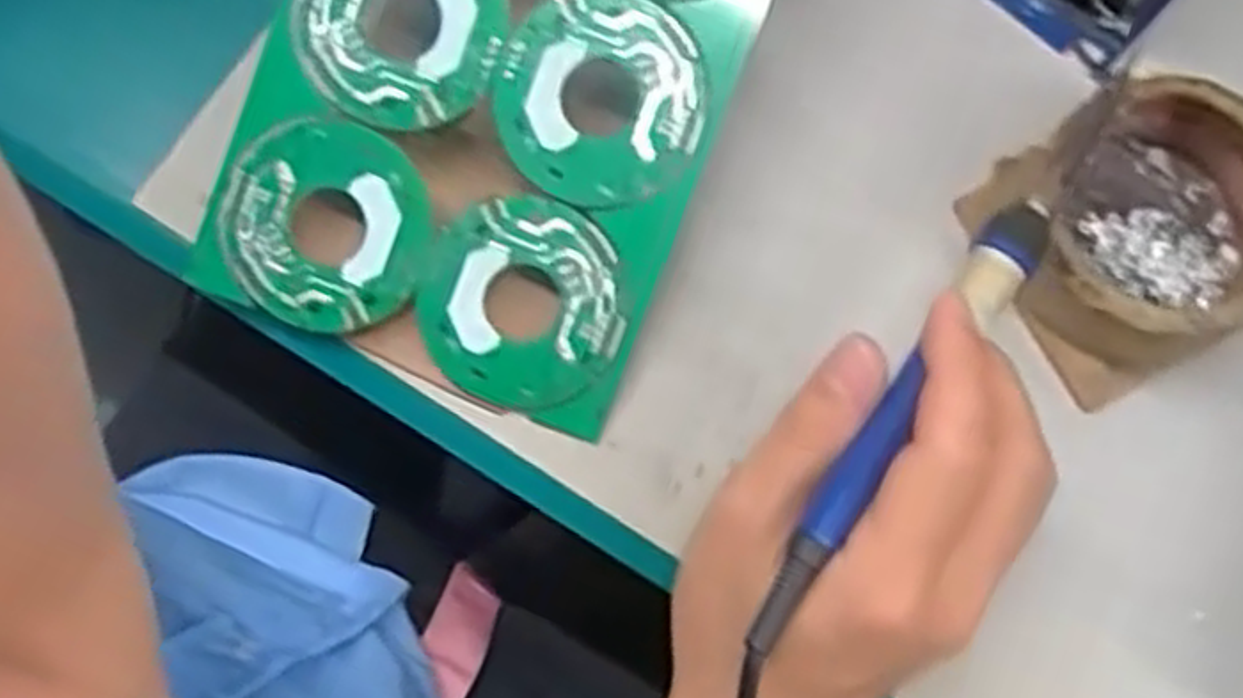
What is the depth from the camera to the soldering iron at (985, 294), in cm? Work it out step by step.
Edges: (1125, 71), (748, 641)
True size parallel to the image plane ≈ 18.9 cm
Size in pixels = √((1125 - 748)² + (641 - 71)²) = 683 px
Focal length ≈ 1200 px
Distance from the camera = focal length · true size / size in pixels = 1200 · 18.9 / 683 = 33.2 cm
